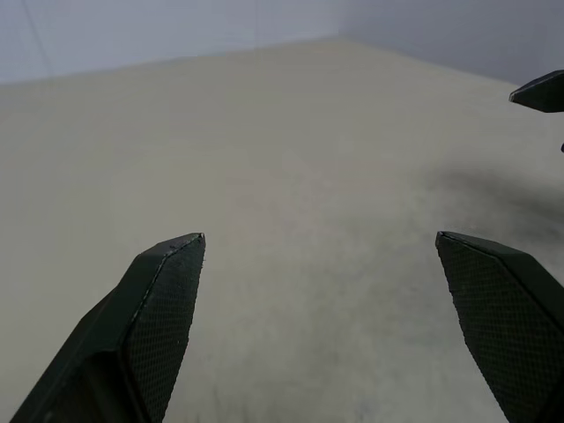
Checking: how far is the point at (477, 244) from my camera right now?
Measured from the camera, the point at (477, 244) is 85 millimetres away.

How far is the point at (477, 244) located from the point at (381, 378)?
Straight-line distance, the point at (477, 244) to the point at (381, 378): 116 millimetres.

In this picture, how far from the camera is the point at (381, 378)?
The point at (381, 378) sits 173 millimetres from the camera.

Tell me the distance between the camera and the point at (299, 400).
From the lens, the point at (299, 400) is about 164 millimetres away.

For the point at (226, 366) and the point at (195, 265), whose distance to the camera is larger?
Comparing the point at (226, 366) with the point at (195, 265), the object at greater depth is the point at (226, 366).

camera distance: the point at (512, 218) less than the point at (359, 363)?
No

